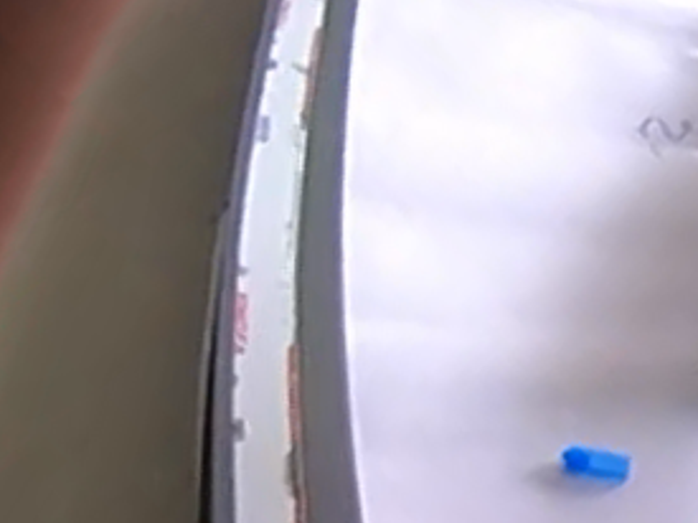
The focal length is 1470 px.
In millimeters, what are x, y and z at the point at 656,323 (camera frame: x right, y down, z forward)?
(148, 30, 709)

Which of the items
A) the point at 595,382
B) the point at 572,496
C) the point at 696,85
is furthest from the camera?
the point at 696,85

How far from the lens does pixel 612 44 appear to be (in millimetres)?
968

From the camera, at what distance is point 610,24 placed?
1003 millimetres

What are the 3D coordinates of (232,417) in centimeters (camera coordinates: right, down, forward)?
(-4.2, 5.6, 52.7)

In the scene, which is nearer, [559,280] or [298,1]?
[559,280]

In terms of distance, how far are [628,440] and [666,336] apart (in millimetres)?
86

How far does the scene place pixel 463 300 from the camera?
2.232ft

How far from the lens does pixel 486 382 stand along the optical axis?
0.64m

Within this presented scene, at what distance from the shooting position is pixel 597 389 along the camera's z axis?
656mm

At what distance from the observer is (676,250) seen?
2.506 ft

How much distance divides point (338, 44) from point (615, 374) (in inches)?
9.16

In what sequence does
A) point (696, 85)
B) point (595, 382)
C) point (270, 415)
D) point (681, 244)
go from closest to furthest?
1. point (270, 415)
2. point (595, 382)
3. point (681, 244)
4. point (696, 85)

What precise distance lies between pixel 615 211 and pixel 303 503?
0.35 metres

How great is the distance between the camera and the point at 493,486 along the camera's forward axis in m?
0.59

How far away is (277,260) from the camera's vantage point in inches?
23.83

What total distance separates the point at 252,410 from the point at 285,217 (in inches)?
4.97

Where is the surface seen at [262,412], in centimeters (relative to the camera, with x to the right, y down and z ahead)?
(-3.1, 5.4, 52.8)

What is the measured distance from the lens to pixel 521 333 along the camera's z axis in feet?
2.23

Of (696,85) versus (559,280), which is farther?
(696,85)

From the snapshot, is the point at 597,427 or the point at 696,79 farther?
the point at 696,79

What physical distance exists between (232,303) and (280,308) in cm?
2.1

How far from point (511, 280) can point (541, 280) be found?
0.063ft
